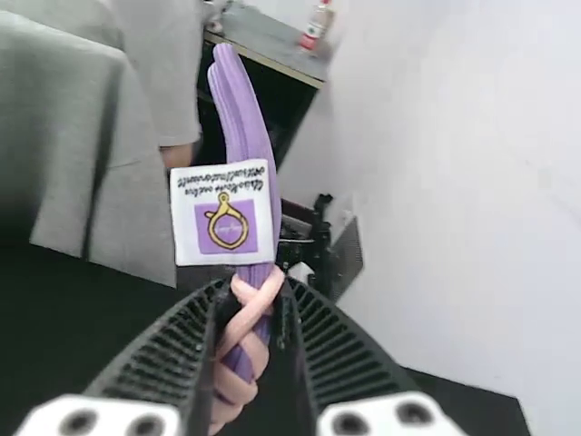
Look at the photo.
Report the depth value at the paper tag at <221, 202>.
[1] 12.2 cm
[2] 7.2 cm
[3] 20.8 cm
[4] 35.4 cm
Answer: [1]
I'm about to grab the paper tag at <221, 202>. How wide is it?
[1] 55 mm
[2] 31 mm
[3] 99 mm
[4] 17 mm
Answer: [2]
